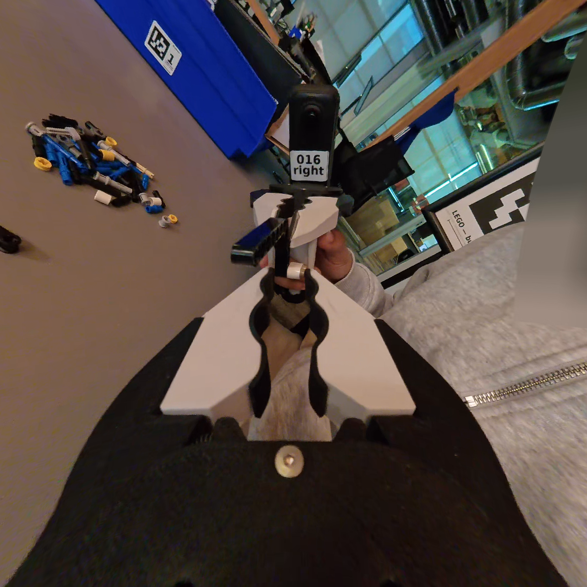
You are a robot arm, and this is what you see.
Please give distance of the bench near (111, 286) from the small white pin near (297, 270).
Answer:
The distance separating the bench near (111, 286) and the small white pin near (297, 270) is roughly 120 mm.
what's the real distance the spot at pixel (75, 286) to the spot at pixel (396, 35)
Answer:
The vector from the spot at pixel (75, 286) to the spot at pixel (396, 35) has a length of 7241 mm.
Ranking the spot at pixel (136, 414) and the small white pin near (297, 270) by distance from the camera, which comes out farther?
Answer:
Of the spot at pixel (136, 414) and the small white pin near (297, 270), the more distant from the viewpoint is the small white pin near (297, 270).
